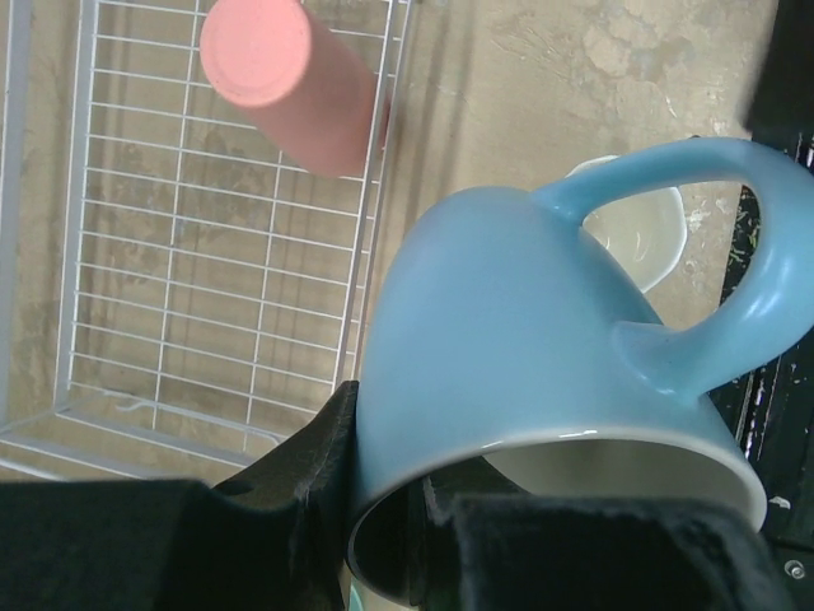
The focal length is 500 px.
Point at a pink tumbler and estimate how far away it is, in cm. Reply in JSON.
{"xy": [272, 60], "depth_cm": 24.3}
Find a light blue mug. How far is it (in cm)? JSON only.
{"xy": [518, 350], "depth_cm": 8.6}
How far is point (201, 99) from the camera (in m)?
0.432
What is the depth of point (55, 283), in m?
0.473
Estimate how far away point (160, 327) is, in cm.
45.9
